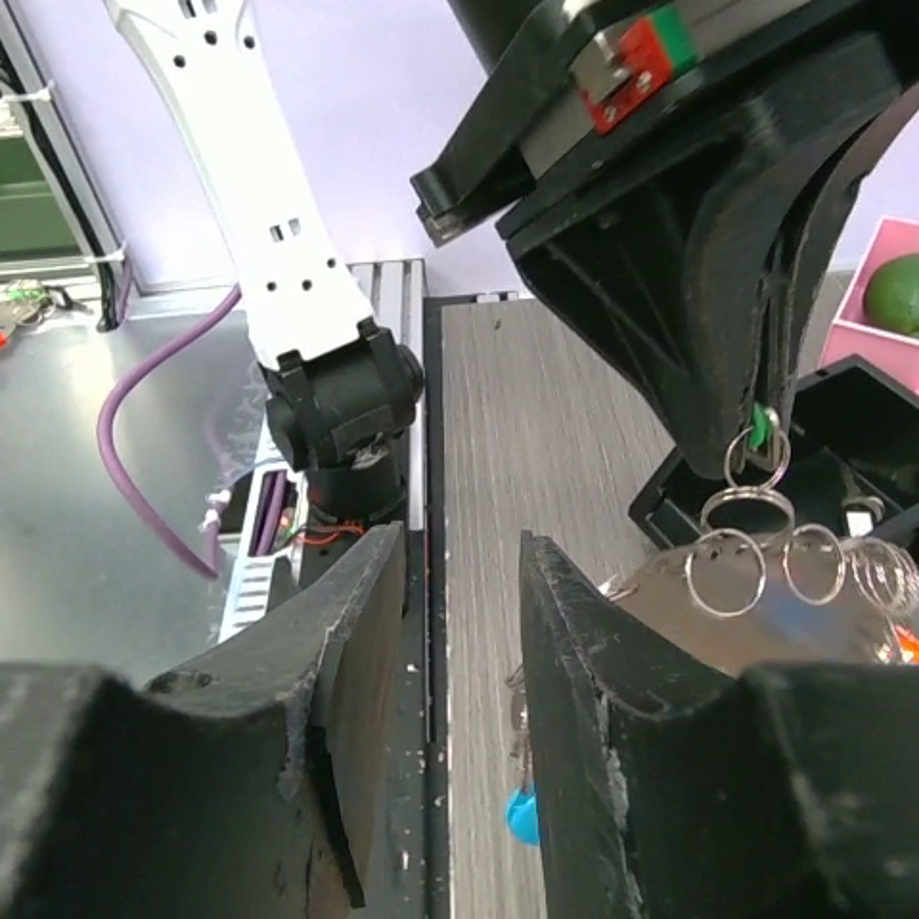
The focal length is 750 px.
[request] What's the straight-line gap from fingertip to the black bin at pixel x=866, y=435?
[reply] Around 43.9 cm
